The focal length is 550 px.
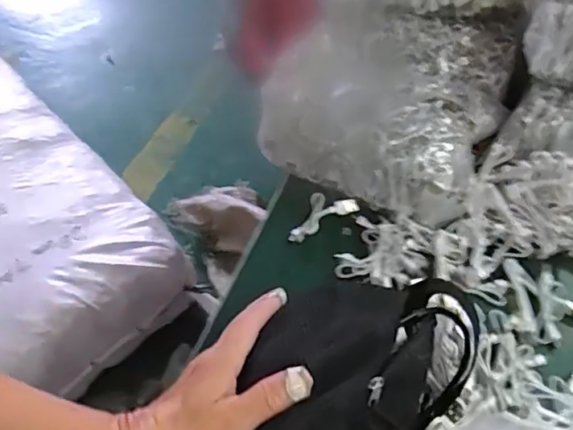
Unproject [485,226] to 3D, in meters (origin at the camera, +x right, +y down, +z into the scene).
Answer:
(0.190, 0.011, 0.513)

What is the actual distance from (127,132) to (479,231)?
136.0cm

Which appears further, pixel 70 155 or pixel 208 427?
pixel 70 155

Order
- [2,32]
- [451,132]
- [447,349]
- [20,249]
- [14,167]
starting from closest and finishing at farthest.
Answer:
[447,349], [451,132], [20,249], [14,167], [2,32]

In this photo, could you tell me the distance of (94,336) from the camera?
3.438 ft

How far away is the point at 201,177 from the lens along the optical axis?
1592 mm

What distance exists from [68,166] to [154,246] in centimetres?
28.7

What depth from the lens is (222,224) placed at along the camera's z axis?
127.0 centimetres

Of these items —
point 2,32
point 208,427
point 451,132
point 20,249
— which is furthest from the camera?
point 2,32

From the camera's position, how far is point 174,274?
3.625ft

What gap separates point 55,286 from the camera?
103.8 centimetres

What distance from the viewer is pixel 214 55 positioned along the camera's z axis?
1724mm

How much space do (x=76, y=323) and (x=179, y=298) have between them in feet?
0.65

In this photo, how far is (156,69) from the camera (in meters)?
1.68

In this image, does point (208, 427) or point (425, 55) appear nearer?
point (208, 427)

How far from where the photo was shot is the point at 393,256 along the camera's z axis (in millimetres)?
507

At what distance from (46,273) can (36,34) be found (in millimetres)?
953

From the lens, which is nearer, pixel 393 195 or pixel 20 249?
pixel 393 195

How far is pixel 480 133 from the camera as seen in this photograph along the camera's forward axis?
53.4cm

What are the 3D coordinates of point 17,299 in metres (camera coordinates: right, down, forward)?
(-0.484, 0.151, 1.021)

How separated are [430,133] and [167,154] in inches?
41.09

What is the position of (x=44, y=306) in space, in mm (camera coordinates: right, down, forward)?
(-431, 163, 1011)

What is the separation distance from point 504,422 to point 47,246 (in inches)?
36.46
